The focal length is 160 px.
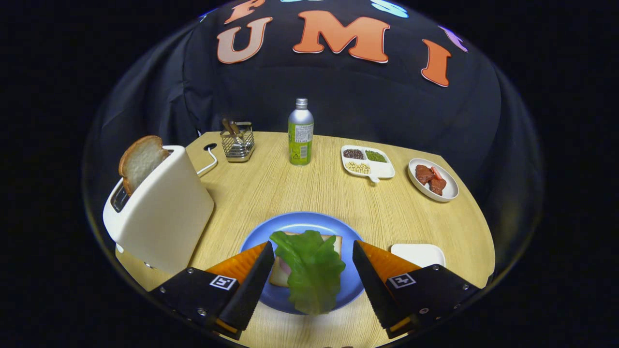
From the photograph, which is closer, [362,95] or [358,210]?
[358,210]

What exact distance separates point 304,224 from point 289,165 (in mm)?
225

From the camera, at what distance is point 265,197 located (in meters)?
0.329

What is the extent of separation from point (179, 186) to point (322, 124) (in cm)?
60.6

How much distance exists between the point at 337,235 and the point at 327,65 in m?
0.647

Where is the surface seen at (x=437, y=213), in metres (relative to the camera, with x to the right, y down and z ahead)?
(0.327, 0.099, 0.314)

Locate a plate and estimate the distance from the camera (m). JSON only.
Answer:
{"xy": [300, 222], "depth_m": 0.265}

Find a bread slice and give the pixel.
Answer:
[140, 162]

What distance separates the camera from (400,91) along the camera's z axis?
18.65 inches

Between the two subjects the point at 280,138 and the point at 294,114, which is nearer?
the point at 294,114

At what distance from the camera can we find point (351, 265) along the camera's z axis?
21.2 cm

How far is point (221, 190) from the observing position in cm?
33.3

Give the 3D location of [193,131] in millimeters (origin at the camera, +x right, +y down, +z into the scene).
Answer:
(-715, -335, 700)

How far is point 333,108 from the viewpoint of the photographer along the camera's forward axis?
58.9cm

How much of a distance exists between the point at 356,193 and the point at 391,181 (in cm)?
13.2

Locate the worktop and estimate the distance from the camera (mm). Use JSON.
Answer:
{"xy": [271, 193], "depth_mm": 344}

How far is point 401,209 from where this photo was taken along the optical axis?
0.328 meters

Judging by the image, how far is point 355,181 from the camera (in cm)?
40.1

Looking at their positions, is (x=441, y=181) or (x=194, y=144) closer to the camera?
(x=441, y=181)

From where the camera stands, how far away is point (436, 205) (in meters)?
0.339
